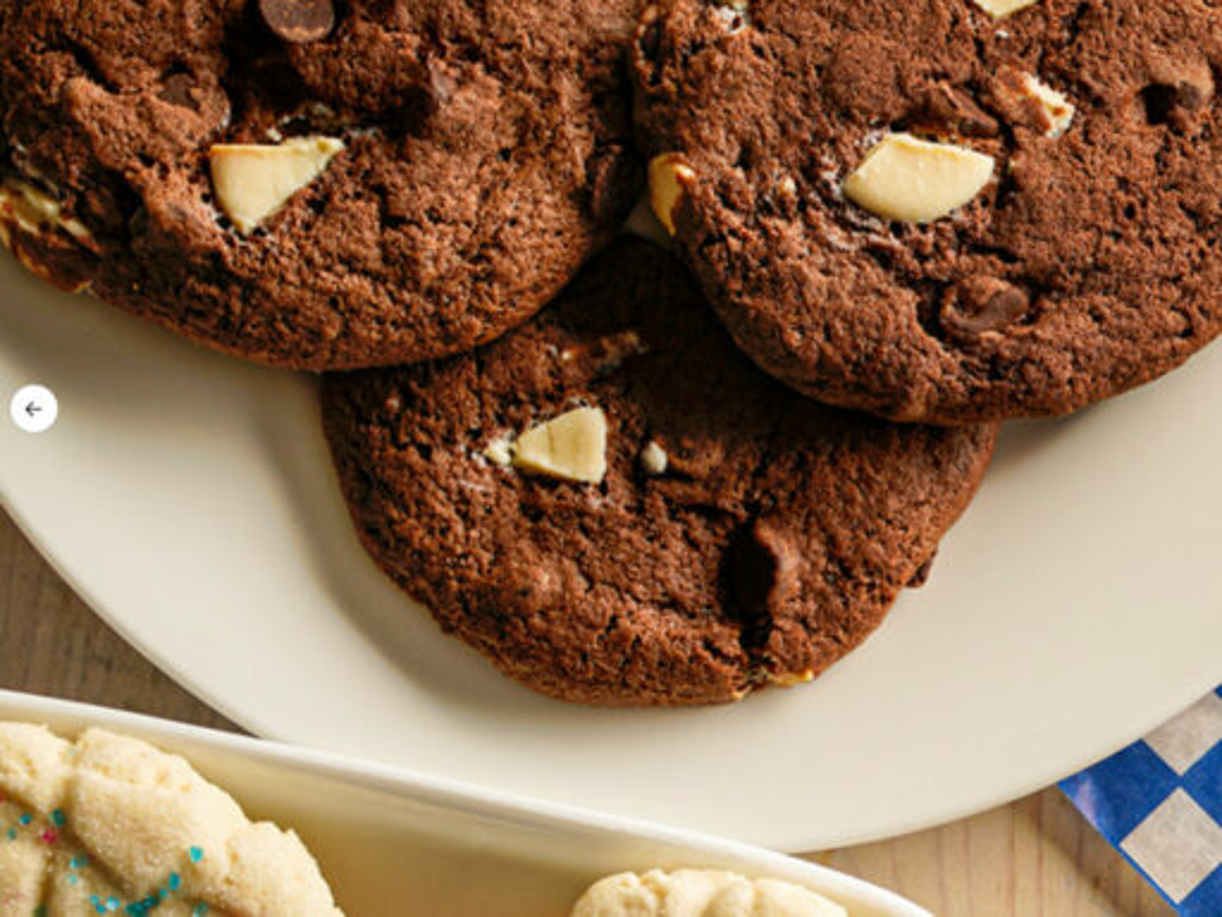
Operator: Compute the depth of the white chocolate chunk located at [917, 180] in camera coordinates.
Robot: 23.9 centimetres
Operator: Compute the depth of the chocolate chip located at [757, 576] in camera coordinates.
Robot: 25.0 centimetres
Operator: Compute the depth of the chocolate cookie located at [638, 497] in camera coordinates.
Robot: 25.3 centimetres
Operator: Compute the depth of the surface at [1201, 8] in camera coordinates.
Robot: 24.1 centimetres
